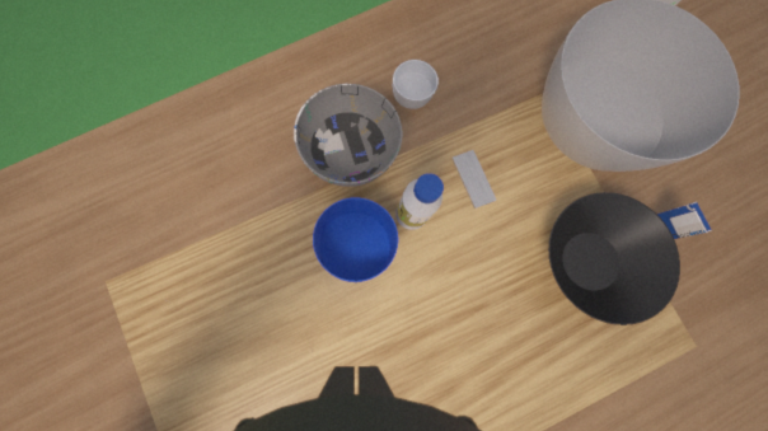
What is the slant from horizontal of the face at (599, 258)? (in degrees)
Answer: About 0 degrees.
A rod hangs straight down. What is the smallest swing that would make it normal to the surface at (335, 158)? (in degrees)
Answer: About 0 degrees.
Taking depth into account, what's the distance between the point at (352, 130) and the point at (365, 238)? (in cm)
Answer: About 15.3 centimetres.
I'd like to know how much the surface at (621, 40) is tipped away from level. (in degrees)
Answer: About 72 degrees.
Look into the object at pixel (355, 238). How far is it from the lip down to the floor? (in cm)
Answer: About 5.2 centimetres.
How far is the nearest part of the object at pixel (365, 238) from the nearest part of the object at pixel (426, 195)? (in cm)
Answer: About 1.7 centimetres.
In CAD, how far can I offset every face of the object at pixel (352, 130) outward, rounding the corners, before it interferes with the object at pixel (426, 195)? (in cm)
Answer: About 3.3 centimetres.
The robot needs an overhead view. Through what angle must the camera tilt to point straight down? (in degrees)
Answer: About 16 degrees.
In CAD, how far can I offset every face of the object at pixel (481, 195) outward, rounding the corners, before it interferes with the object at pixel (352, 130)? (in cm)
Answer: About 9.0 centimetres.
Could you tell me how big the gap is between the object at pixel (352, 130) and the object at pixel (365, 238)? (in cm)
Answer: About 1.5 centimetres.
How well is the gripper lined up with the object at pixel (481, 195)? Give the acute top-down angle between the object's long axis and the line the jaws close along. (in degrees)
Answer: About 69 degrees.
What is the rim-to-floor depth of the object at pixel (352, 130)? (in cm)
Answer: About 5.9 centimetres.
